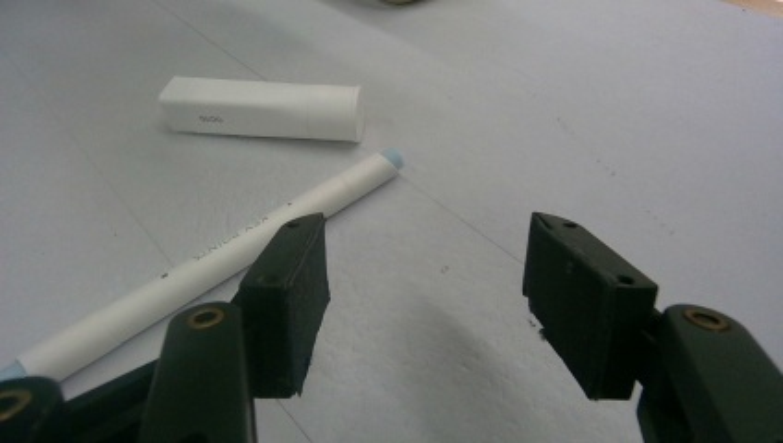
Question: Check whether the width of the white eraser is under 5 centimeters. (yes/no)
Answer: yes

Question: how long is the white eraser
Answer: Estimated 8.9 centimeters.

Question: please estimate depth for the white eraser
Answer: I'd estimate 17.3 centimeters.

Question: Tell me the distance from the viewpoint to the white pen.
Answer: Looks like 13.7 centimeters.

